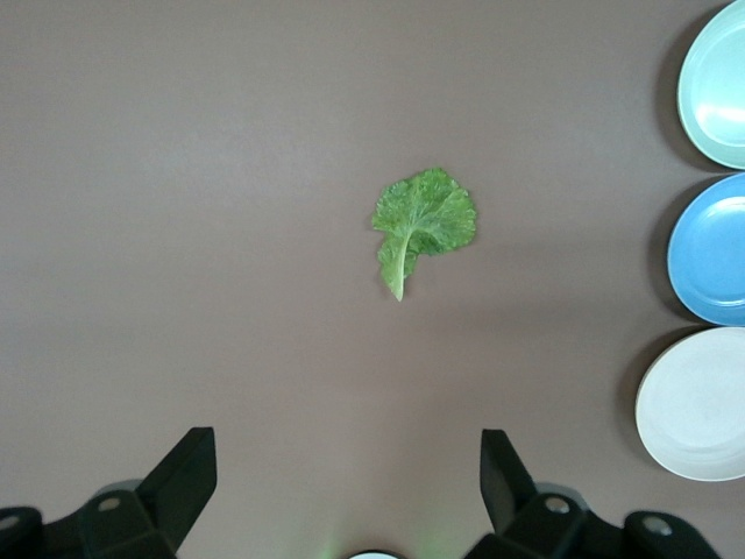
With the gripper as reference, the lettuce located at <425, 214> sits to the right.
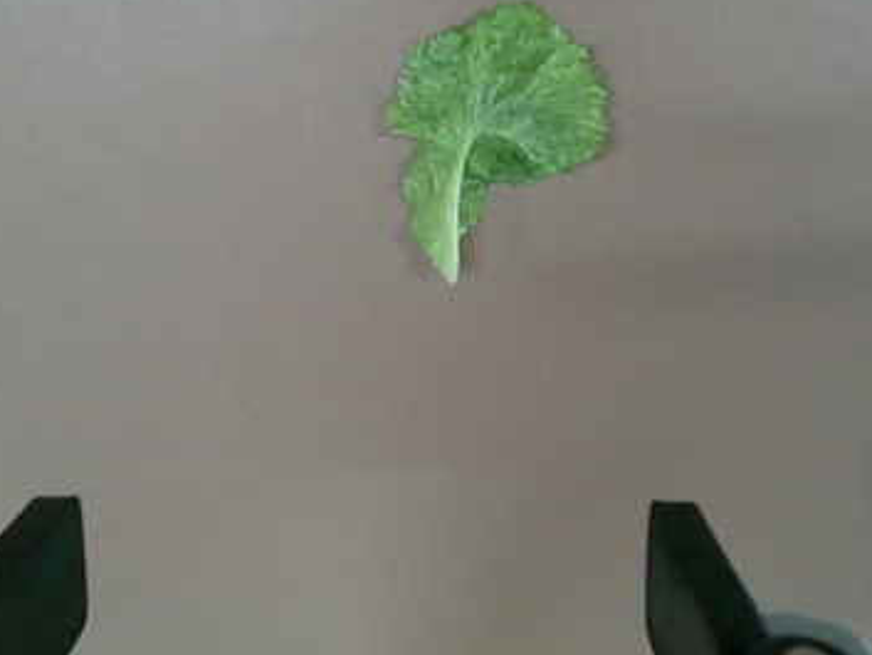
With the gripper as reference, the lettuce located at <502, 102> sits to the right.
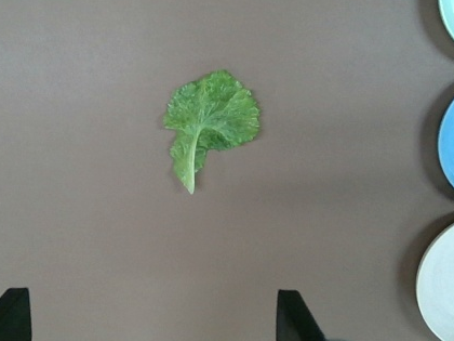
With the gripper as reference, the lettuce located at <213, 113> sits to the right.
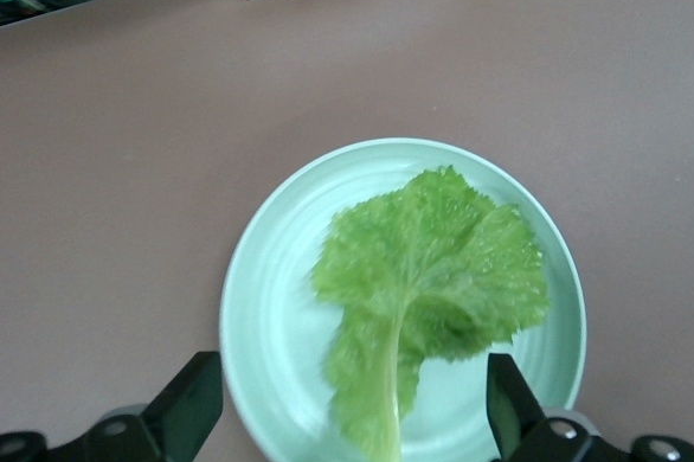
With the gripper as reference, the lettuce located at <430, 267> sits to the right.
